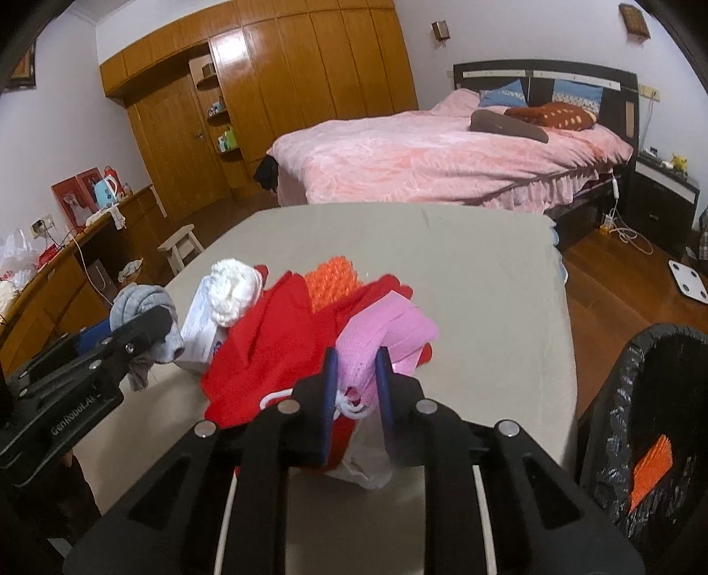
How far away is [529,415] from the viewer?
0.137 meters

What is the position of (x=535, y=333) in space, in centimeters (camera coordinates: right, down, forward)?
(14.8, 3.6, 18.6)

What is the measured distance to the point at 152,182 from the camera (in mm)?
2593

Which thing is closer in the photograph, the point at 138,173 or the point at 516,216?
the point at 516,216

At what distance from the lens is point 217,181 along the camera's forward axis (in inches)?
116.74

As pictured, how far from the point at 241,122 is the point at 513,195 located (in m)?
2.819

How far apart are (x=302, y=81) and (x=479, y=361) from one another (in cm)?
324.5

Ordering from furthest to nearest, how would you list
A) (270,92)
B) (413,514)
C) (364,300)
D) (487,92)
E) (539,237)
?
(270,92) → (487,92) → (539,237) → (364,300) → (413,514)

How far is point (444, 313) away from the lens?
0.746ft

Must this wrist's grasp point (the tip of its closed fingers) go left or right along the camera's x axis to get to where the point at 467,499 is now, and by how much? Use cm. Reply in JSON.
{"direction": "right", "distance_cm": 2.3}

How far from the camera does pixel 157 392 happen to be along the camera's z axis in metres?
0.217

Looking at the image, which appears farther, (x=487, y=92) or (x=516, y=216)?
(x=487, y=92)

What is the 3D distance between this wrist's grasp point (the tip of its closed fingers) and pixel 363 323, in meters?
0.022

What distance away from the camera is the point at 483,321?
0.691 feet

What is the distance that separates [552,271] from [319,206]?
0.401m

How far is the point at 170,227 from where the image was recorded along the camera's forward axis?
193.7 centimetres

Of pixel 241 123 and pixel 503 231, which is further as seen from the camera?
pixel 241 123

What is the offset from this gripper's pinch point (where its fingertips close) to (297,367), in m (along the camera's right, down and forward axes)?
(-0.034, 0.008, 0.020)

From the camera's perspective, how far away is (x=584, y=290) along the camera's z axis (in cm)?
77.3

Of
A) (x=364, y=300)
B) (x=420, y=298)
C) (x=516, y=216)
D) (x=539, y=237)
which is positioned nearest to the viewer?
(x=364, y=300)

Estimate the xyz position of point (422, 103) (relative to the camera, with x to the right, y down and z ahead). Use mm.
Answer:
(869, -2398, 2798)

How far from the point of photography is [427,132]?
861 millimetres

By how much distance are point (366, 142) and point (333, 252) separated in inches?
20.14

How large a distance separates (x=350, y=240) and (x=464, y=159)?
49.7 cm

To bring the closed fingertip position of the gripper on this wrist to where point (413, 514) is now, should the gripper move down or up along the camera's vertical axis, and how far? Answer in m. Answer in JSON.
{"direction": "down", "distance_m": 0.089}

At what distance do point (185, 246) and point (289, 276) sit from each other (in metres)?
1.854

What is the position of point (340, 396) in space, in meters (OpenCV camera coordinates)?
(-0.006, 0.045, 0.109)
